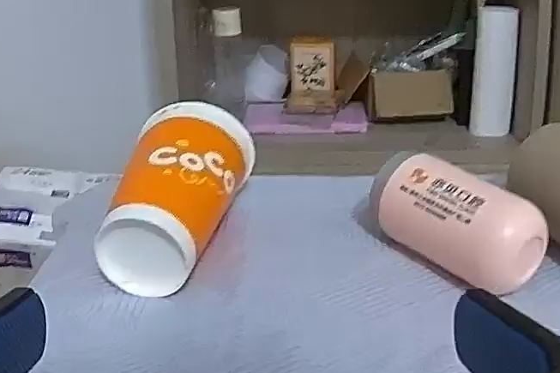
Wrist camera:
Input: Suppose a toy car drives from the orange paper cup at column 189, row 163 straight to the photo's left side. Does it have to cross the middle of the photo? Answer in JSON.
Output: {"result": "no"}
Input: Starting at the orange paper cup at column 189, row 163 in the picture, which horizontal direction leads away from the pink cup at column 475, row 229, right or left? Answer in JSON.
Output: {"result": "left"}
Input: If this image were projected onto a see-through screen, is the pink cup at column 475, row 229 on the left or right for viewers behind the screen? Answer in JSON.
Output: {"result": "left"}
